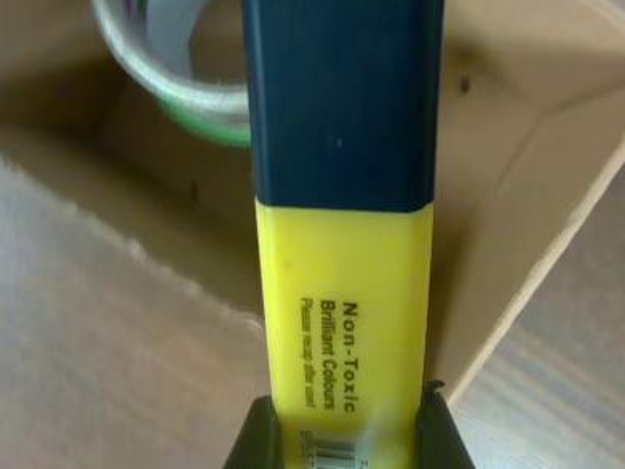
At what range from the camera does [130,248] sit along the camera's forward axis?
0.526ft

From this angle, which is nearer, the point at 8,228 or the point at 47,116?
the point at 47,116

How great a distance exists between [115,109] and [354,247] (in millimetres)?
223

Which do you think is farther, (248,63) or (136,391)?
(136,391)

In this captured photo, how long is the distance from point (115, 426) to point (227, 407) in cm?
6.1

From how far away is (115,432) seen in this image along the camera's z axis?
281 mm

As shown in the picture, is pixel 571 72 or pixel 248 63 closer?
pixel 248 63

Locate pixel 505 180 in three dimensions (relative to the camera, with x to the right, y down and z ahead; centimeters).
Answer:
(9.1, -2.6, 23.8)

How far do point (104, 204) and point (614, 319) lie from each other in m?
0.24

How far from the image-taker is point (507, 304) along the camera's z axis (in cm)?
15.6

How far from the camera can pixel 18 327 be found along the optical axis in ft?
0.91

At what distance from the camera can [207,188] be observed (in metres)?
0.26

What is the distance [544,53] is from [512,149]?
0.06 m

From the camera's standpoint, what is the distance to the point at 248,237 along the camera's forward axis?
0.851ft

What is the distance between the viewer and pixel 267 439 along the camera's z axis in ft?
0.25

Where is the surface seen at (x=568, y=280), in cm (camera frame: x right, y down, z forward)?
(12.8, 2.3, 25.1)

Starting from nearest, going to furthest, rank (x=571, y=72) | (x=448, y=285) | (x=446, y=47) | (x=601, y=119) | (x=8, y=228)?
(x=601, y=119), (x=571, y=72), (x=448, y=285), (x=446, y=47), (x=8, y=228)

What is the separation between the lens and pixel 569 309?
0.25 metres

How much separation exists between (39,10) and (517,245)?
18.4 centimetres

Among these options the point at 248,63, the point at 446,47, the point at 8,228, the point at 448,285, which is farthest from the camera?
the point at 8,228

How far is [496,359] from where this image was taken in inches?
10.19

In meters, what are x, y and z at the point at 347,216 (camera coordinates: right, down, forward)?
(0.005, -0.002, 0.067)

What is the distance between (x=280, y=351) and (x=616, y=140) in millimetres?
130
